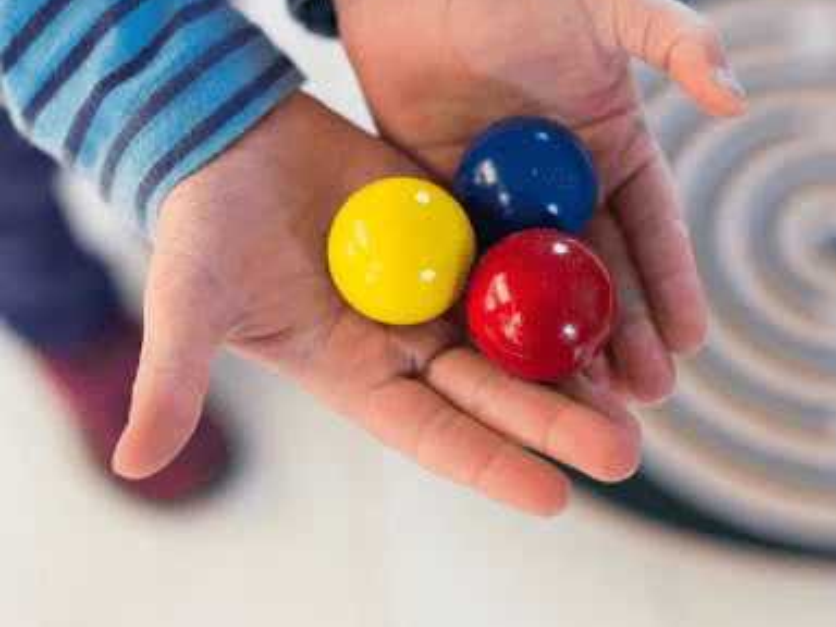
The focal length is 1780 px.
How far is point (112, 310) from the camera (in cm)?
49.0
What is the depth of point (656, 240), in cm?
37.8
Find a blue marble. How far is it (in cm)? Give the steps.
Location: (525, 179)
Edge pixels: (453, 190), (595, 173)
Size in the image = √((595 - 453)² + (190 - 173)²) = 143 px
Physical size ≈ 3.0 cm
Depth = focal length × physical size / size in the image = 1780 × 3.0 / 143 = 37.3 cm
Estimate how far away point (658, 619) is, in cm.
43.8
